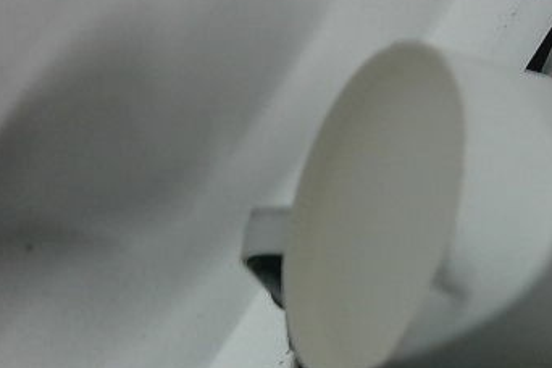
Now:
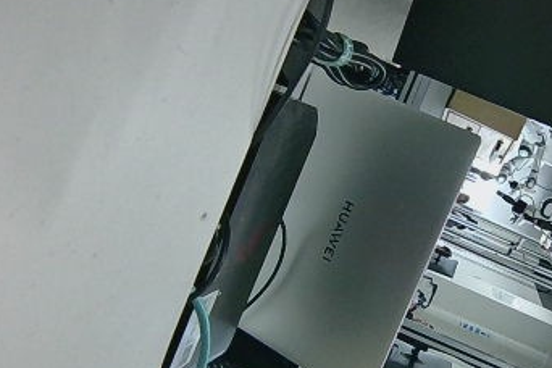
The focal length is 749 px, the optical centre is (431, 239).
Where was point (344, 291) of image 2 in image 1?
out of view
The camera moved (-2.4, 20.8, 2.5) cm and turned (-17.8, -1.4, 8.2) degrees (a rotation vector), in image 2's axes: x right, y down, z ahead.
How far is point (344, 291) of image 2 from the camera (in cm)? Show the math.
Match in image 1: out of view, so can't triangulate
Estimated depth ~ 81.6 cm
